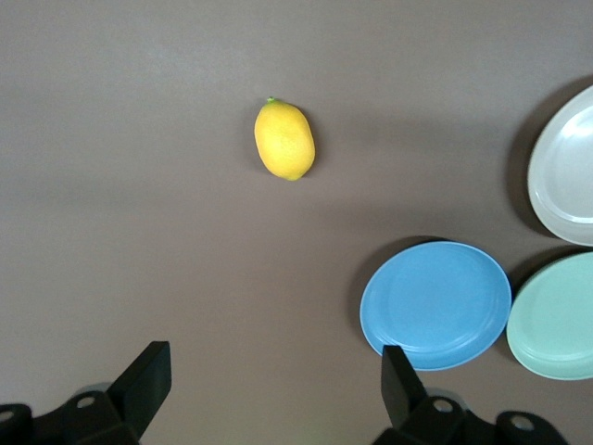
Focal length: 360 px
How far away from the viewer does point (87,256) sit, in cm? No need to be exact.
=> Roughly 50 centimetres.
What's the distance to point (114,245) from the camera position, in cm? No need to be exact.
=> Looks like 49 centimetres.
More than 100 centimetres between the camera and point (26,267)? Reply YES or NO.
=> NO.
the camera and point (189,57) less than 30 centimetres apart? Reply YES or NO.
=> NO.
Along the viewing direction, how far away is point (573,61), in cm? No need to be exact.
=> 40 centimetres or so.
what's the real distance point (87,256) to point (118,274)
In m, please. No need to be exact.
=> Looks like 0.05 metres.
